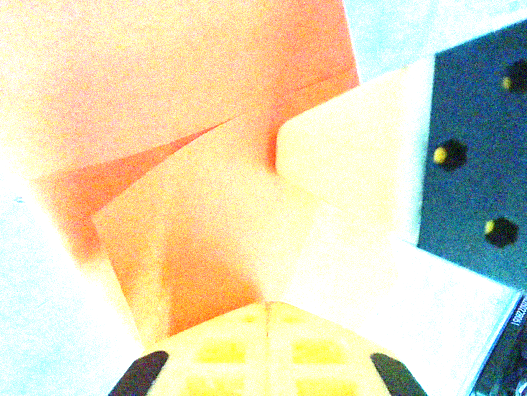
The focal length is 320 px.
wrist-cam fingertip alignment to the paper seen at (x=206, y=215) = left by 1cm, up by 3cm
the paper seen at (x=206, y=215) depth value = 8cm
